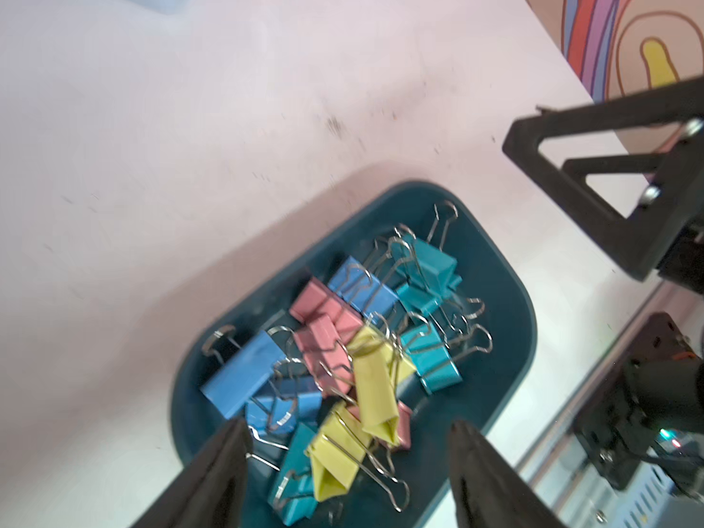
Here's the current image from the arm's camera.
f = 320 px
Give the depth of the spot at (314, 462) relative to the camera. In cm, please. A rough figure will do. approx. 22 centimeters
Give the depth of the spot at (237, 465) relative to the camera. In cm, please. A rough figure will do. approx. 9 centimeters
Give the depth of the spot at (23, 207) relative to the camera. In cm, please. A rough figure will do. approx. 22 centimeters
Give the depth of the spot at (443, 0) relative to the camera. In cm, please. A rough figure will do. approx. 41 centimeters
Give the depth of the spot at (119, 265) relative to the camera. In cm, please. A rough figure will do. approx. 23 centimeters
Give the depth of the spot at (237, 117) relative to the camera. In cm, please. A rough figure will do. approx. 29 centimeters
How far off is the spot at (591, 45) from whoever took this picture (cm)? A rough figure will do. approx. 48 centimeters
